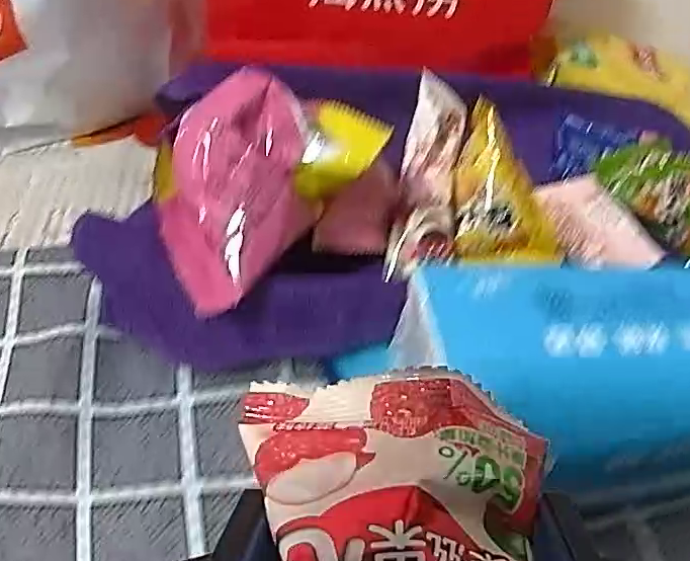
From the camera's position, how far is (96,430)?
22.9cm

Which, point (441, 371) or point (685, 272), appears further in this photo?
point (685, 272)

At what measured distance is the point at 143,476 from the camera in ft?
0.713

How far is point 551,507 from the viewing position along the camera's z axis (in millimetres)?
101

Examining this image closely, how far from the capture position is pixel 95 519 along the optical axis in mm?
203

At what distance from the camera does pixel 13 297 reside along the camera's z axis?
269mm

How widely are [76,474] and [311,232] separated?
0.141 metres

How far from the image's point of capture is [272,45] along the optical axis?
1.282ft

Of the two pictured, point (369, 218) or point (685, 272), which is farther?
point (369, 218)

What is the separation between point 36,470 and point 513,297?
0.628 ft

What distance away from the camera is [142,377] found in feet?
0.821

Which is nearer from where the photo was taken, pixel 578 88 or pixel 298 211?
pixel 298 211

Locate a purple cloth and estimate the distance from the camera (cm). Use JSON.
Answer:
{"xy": [253, 312], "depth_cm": 23.7}

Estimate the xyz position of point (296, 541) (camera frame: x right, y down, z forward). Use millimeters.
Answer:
(-8, 41, 93)

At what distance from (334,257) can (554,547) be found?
0.657ft

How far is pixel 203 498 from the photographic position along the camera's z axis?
0.213 meters

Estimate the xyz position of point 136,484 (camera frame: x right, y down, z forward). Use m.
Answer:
(-0.080, 0.074, 0.215)

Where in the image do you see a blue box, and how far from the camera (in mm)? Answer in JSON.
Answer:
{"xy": [606, 353], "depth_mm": 200}

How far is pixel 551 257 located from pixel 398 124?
0.496ft
